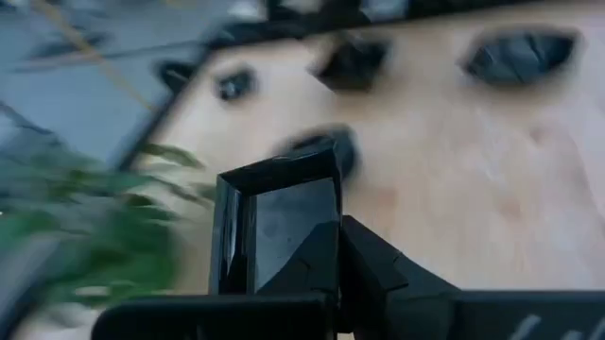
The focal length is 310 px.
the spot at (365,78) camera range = 35.1 centimeters
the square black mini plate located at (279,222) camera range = 12.2 centimeters
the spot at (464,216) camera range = 23.9 centimeters
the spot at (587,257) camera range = 19.9 centimeters
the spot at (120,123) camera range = 219.2 centimeters
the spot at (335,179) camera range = 11.7 centimeters
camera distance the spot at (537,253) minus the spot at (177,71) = -30.5 centimeters
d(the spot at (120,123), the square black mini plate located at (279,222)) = 248.5 centimeters
